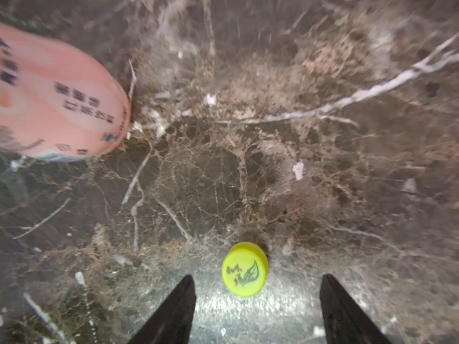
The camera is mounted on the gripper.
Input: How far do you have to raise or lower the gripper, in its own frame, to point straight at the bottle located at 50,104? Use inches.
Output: The gripper should go 3in up.
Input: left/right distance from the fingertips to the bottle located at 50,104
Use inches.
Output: Probably 4in left.
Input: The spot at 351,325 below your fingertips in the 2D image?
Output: Yes.
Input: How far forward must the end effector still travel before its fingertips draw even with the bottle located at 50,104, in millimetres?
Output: 39mm.
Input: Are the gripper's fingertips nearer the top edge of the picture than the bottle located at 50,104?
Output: No.
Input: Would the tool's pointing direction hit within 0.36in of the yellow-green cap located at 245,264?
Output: No.
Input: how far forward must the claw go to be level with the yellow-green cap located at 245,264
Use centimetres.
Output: 3cm ahead.
